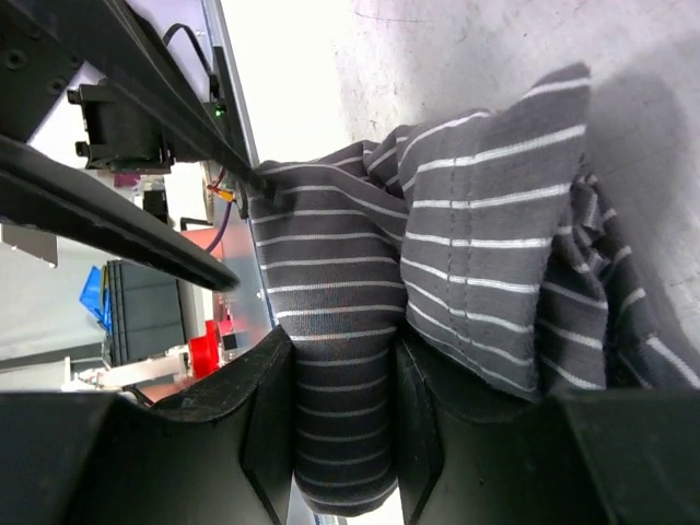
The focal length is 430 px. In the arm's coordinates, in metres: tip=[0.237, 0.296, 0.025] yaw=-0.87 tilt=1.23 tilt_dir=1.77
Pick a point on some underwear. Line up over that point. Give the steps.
Underwear: pixel (491, 219)
Where the gripper would land: (388, 305)
Gap right in the image ≈ 0.068 m
Gap up in the image ≈ 0.054 m
Image right, in the arm's axes = (cos(yaw), sin(yaw)) = (cos(-0.87), sin(-0.87)) = (0.645, -0.764)
Image up, in the arm's axes = (-sin(yaw), cos(yaw)) = (0.764, 0.645)
Move = gap right · image right + gap up · image up = 0.068 · (0.645, -0.764) + 0.054 · (0.764, 0.645) = (0.085, -0.017) m
Goal = tip + move = (0.237, 0.296) + (0.085, -0.017) = (0.322, 0.279) m
Length of the move = √(0.085² + (-0.017)²) = 0.087 m
Lined up before moving (within 0.02 m)? 0.087 ≥ 0.02, so no
